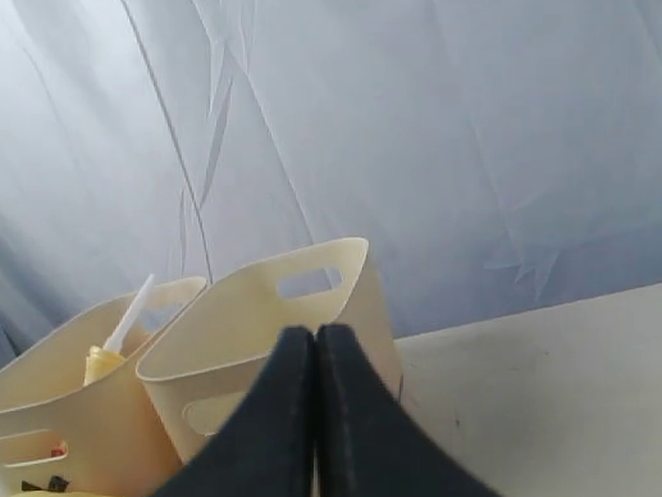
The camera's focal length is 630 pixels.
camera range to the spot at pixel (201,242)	0.917 metres
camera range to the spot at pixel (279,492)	0.068 metres
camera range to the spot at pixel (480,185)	0.779 metres
